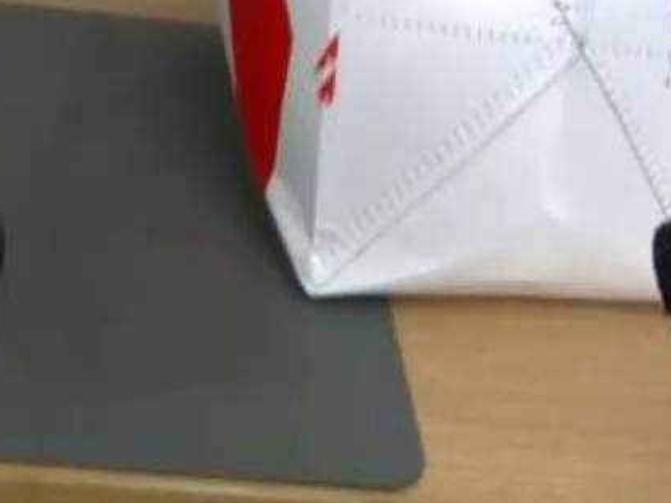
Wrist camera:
(1) Okay, the point at column 425, row 423 versus the point at column 547, row 345: which one's closer to the camera? Format: JSON
Solution: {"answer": "point at column 425, row 423"}
(2) Would you say the point at column 320, row 452 sits under 0.2 m away from the camera? Format: JSON
Solution: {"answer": false}
(3) What is the distance between the camera and the point at column 392, row 284? (Unit: m) No need to be exact. Format: JSON
Solution: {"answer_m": 0.32}
